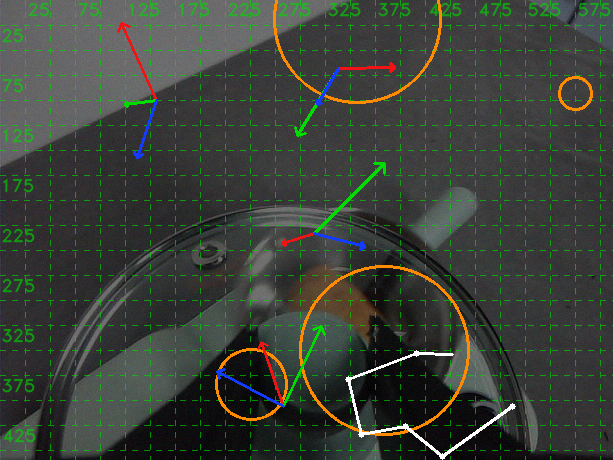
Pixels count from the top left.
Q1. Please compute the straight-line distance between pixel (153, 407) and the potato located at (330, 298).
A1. 7.6 cm

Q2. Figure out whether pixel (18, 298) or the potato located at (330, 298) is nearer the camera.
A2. The potato located at (330, 298)

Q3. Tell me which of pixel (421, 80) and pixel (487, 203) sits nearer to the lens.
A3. Pixel (487, 203)

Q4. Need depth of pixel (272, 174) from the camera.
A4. 52.4 cm

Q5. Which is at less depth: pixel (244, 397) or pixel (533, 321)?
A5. Pixel (244, 397)

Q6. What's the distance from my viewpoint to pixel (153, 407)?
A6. 15.1 cm

